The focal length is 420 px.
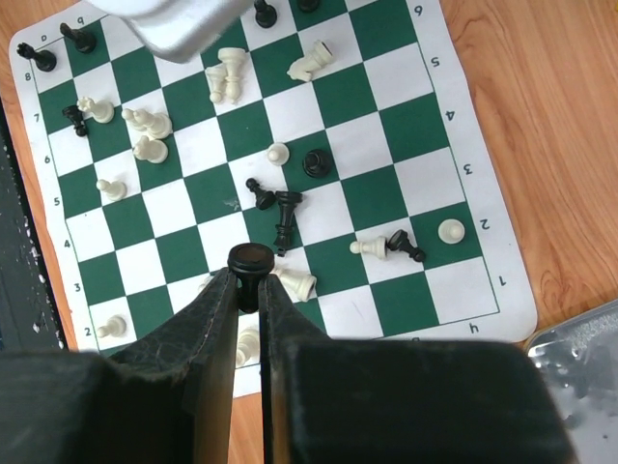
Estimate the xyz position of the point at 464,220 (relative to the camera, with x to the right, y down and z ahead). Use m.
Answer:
(0.100, -0.007, 0.280)

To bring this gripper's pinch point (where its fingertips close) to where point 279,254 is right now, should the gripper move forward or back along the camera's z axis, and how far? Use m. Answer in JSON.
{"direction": "forward", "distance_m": 0.143}

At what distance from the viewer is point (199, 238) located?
0.306 metres

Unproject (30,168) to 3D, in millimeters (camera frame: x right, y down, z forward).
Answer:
(-239, -54, 329)

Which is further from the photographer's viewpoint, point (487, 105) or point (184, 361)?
point (487, 105)

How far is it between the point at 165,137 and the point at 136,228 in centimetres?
7.4

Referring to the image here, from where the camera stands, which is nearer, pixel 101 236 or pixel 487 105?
pixel 487 105

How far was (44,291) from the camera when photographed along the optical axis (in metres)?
0.329

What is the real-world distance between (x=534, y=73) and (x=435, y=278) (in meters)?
0.143

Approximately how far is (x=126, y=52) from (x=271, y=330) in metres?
0.310

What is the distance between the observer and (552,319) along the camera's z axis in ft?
0.907

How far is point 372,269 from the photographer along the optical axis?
289 millimetres

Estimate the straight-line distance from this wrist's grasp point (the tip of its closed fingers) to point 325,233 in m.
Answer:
0.149

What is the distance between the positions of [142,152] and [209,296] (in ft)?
0.681

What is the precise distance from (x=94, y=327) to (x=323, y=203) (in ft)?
0.688

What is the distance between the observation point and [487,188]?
0.278m

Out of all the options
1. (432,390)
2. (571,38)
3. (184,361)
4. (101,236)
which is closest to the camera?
(432,390)

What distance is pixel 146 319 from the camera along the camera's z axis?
1.027 ft

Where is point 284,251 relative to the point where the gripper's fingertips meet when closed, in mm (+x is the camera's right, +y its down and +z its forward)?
(4, -3, 143)

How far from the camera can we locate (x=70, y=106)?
307 mm

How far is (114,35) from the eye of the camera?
1.033ft

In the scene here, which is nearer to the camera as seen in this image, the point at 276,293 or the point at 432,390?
the point at 432,390

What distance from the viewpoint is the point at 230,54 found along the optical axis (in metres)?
0.284

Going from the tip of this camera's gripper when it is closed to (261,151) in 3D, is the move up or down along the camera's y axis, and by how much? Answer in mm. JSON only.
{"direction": "up", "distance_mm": 76}

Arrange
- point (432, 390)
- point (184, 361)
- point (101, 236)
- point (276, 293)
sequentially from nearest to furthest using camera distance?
1. point (432, 390)
2. point (184, 361)
3. point (276, 293)
4. point (101, 236)

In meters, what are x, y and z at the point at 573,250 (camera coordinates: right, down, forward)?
(0.162, 0.012, 0.274)
